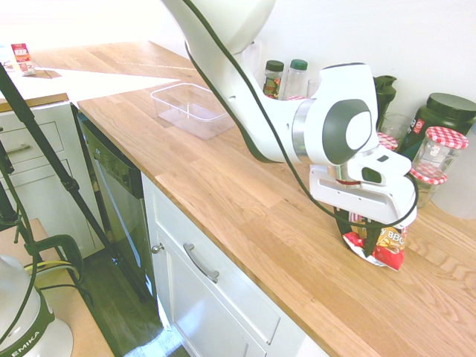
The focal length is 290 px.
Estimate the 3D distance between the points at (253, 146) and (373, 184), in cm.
19.4
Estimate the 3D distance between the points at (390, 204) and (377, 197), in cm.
2.4
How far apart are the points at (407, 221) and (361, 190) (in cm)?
8.4
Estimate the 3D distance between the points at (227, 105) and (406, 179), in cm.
29.1
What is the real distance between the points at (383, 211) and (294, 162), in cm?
16.9
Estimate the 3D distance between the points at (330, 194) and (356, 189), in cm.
6.3
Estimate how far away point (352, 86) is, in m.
0.40
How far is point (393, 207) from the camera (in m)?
0.44
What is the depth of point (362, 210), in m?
0.50
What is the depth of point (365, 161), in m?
0.45
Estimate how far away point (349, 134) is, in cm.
36.9
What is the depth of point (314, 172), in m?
0.56
